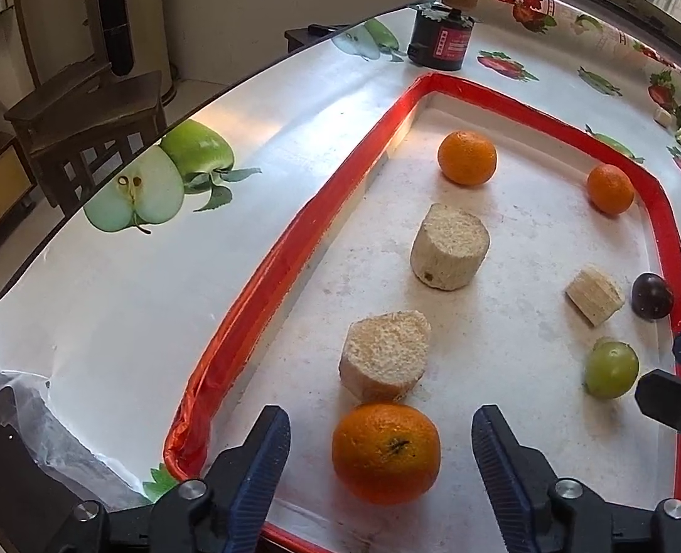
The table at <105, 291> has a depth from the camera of 6 in.
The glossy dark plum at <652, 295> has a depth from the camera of 6 in.
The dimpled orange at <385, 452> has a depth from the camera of 4 in.
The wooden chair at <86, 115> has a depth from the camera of 32 in.
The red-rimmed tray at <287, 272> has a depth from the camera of 6 in.
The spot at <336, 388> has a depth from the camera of 6 in.
